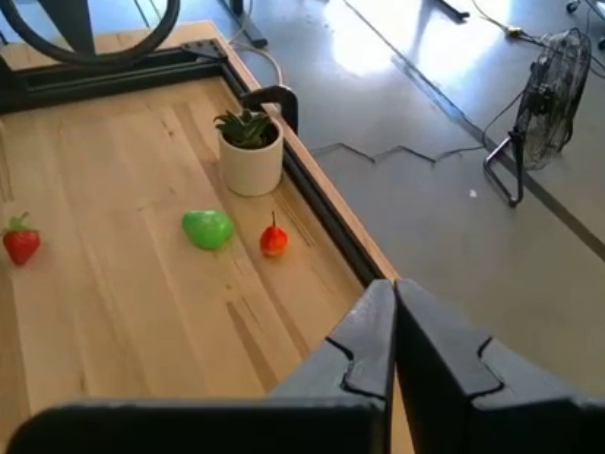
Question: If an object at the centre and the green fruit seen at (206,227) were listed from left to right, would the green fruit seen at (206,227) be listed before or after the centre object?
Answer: before

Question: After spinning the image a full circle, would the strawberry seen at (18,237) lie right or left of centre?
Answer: left

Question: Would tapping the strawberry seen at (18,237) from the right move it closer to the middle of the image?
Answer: no

